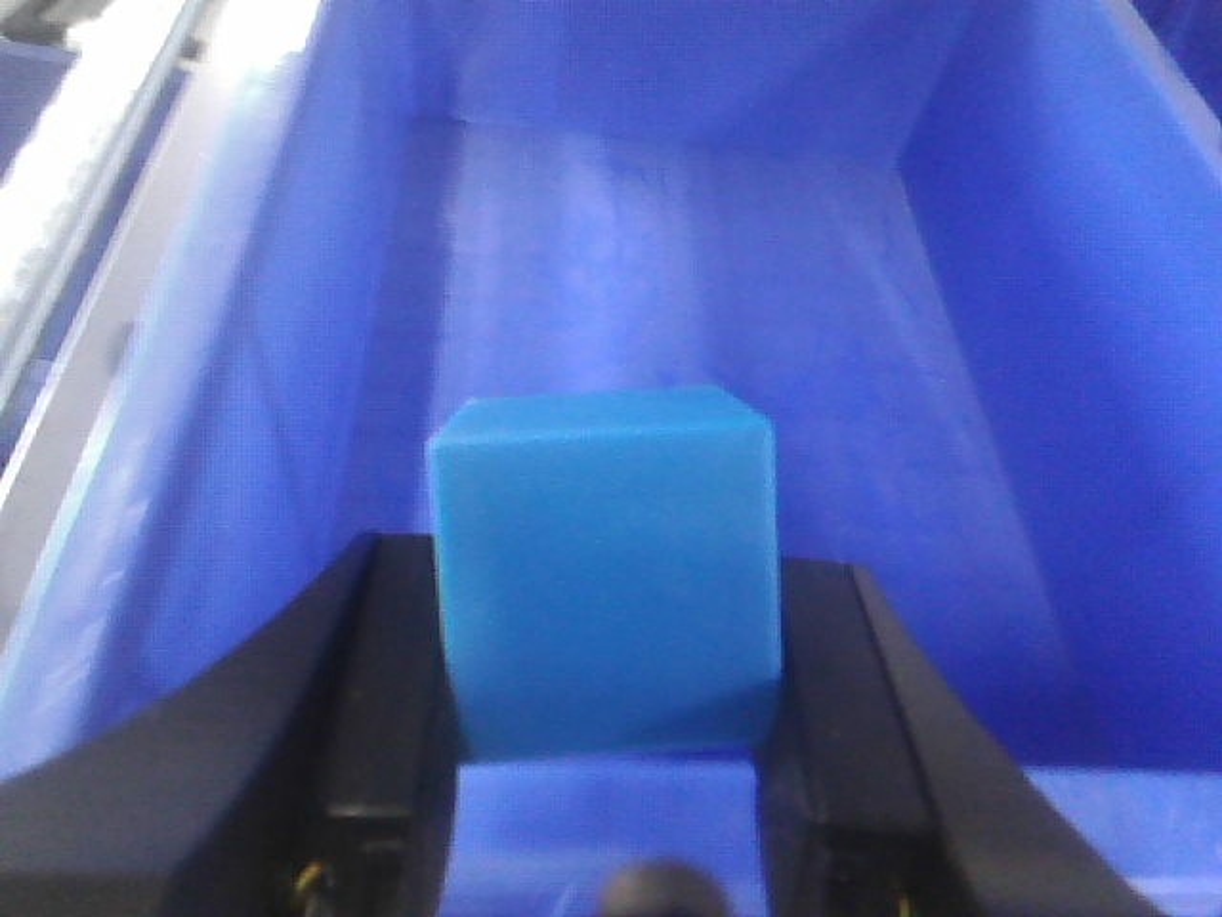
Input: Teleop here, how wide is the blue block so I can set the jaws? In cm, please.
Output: 3.4 cm
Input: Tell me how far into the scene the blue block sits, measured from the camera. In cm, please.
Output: 9.3 cm
